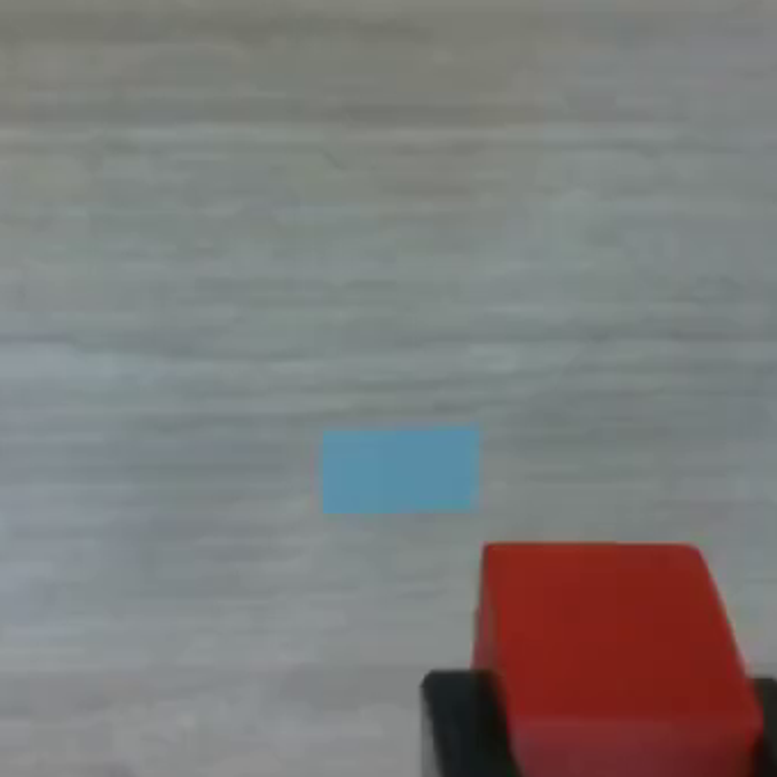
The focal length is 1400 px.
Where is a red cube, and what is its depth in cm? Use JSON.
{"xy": [606, 640], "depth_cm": 14.5}
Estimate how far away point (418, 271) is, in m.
0.222
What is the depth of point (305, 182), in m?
0.213
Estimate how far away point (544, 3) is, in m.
0.199
